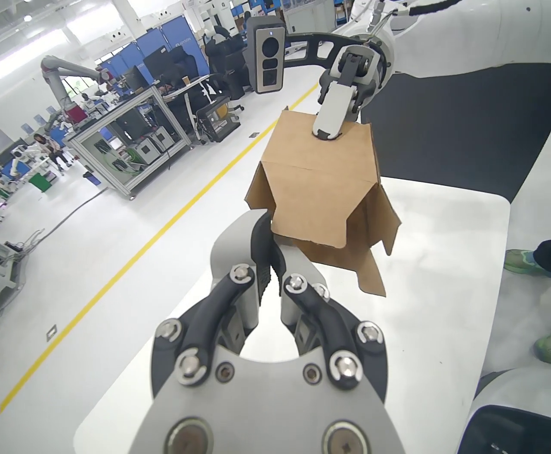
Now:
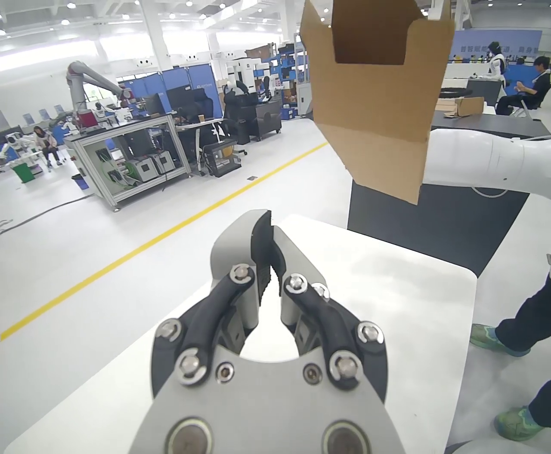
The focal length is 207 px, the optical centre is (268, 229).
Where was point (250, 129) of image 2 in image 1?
[242, 79]
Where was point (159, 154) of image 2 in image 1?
[155, 131]
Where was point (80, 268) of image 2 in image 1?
[115, 258]
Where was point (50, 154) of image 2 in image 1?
[57, 158]
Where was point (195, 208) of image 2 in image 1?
[203, 180]
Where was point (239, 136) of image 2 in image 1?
[231, 91]
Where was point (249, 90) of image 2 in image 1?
[231, 33]
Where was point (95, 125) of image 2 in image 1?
[85, 118]
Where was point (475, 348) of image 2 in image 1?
[512, 275]
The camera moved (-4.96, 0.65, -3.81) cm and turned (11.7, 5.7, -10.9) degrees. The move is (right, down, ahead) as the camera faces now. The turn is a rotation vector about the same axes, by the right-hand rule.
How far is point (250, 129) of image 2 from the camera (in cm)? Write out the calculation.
Match in image 1: (242, 79)
Lens distortion: too large to triangulate
Estimated depth ≈ 441.1 cm
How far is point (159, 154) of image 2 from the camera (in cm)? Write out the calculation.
Match in image 1: (155, 131)
Lens distortion: small
Corrected for the turn = (155, 131) rotated by (-11.7, -5.7, 10.9) degrees = (154, 154)
Shift in x = 154 - 159 = -5 px, too small to triangulate
Estimated depth ≈ 290.4 cm
